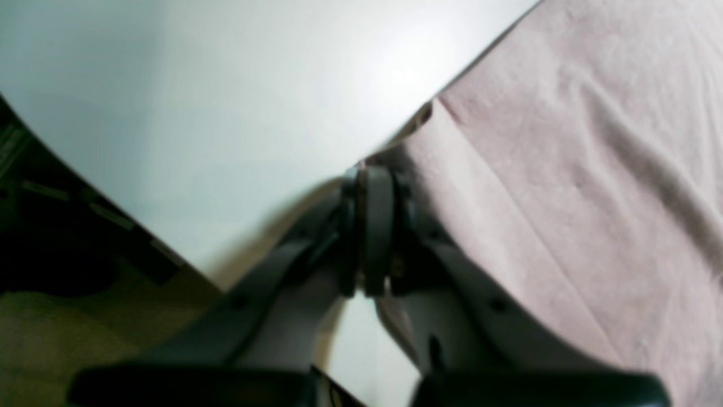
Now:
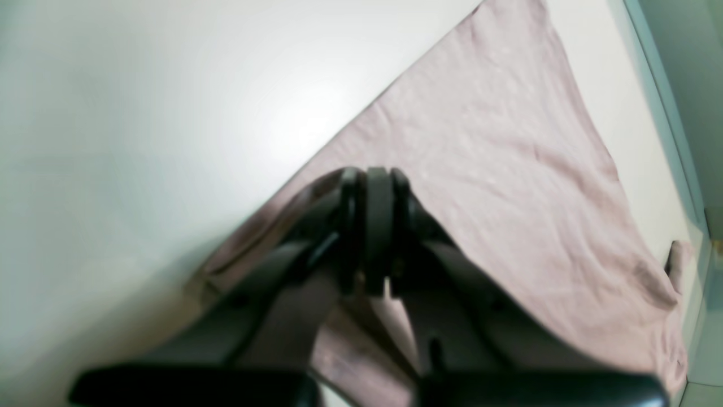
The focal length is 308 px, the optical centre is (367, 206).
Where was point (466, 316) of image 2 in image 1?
on the gripper
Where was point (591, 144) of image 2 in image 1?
out of view
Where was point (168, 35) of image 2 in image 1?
out of view
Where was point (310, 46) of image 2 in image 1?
out of view
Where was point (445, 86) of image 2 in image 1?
out of view
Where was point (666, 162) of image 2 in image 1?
out of view
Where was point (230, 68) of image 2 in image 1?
out of view
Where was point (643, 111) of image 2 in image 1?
out of view
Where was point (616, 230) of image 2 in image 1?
out of view
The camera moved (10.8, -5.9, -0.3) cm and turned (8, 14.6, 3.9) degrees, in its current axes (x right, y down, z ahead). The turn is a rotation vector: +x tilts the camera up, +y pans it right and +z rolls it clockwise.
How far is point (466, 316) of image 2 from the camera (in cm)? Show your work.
In image 1: it moves with the camera, so can't triangulate
Estimated depth ~ 6.4 cm
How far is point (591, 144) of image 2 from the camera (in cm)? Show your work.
In image 1: out of view, so can't triangulate
Estimated depth ~ 34.0 cm
